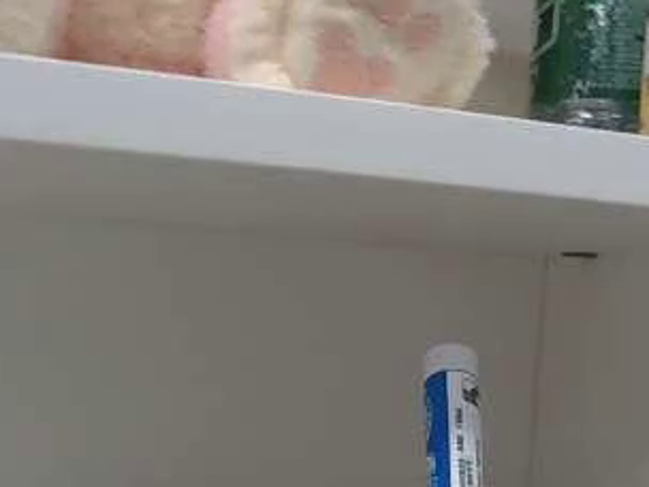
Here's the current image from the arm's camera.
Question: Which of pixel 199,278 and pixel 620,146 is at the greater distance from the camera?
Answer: Pixel 199,278.

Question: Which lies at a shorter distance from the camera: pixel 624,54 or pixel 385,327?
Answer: Pixel 624,54.

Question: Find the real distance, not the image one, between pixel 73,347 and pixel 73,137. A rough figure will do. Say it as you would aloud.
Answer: Ten inches.

